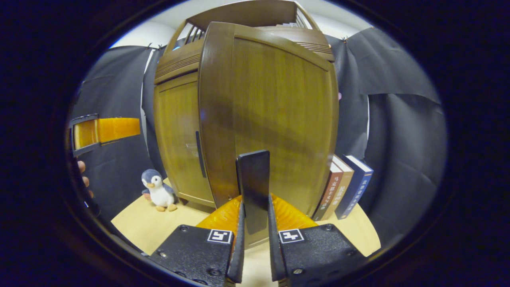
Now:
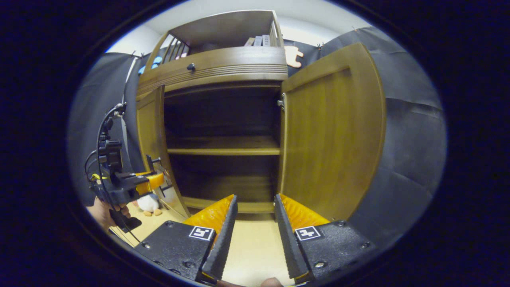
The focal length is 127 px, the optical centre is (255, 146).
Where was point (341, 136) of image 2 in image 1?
moved
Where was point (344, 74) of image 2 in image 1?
moved
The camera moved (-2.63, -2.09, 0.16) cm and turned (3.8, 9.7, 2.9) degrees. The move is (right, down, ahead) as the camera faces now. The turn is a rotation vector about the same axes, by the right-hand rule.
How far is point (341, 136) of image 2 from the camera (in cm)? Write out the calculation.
In image 1: it moved, so can't triangulate
Depth ≈ 13.7 cm
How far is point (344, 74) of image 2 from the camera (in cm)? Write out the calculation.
In image 1: it moved, so can't triangulate
Depth ≈ 10.4 cm
